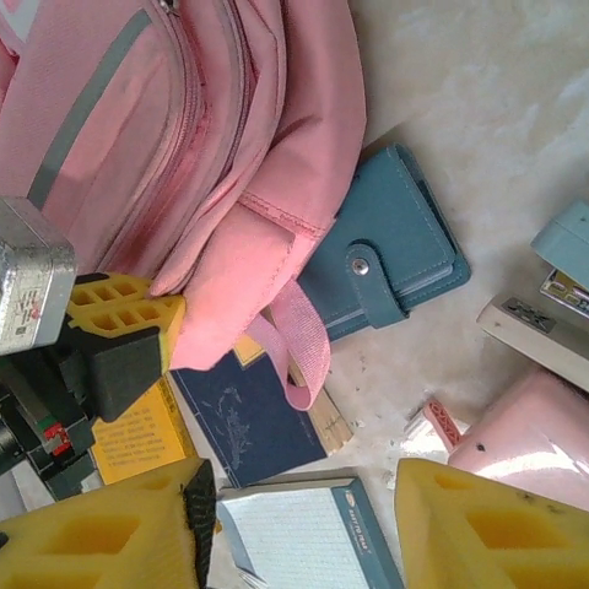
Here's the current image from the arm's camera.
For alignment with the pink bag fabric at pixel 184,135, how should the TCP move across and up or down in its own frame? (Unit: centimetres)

Aligning the claw with the pink bag fabric at pixel 184,135 in the gripper's own frame takes 5.6 centimetres to the left and 4.3 centimetres up.

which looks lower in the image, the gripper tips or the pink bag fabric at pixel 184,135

In the image, the gripper tips appear lower than the pink bag fabric at pixel 184,135.

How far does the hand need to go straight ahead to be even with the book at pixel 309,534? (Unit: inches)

Measured along the approach axis, the fingertips are short of the book at pixel 309,534 by 6.6 inches.

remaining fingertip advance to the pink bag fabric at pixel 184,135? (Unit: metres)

Along the tool axis, the pink bag fabric at pixel 184,135 sits beyond the tool tip by 0.175 metres.

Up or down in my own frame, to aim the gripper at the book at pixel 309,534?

To aim directly at the book at pixel 309,534, the end effector must shift, in its own frame, down.

